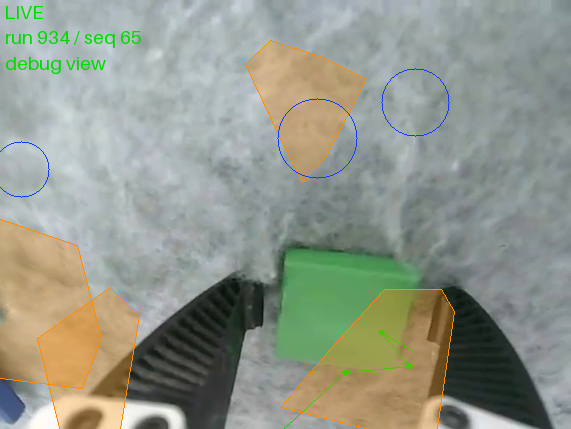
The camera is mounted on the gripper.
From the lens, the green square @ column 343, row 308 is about 0.111 metres away.
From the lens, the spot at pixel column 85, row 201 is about 0.110 metres away.
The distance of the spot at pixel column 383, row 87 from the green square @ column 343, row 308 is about 0.058 metres.
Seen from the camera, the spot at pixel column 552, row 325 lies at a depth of 0.114 metres.
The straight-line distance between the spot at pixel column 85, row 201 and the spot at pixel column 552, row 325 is 0.134 metres.
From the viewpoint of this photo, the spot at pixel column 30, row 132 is 0.102 metres away.
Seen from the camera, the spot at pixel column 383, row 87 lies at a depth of 0.088 metres.
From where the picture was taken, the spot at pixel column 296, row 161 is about 0.098 metres away.
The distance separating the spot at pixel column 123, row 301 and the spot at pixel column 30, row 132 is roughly 0.055 metres.
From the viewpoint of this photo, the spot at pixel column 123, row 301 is 0.126 metres away.
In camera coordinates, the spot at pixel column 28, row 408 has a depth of 0.159 metres.
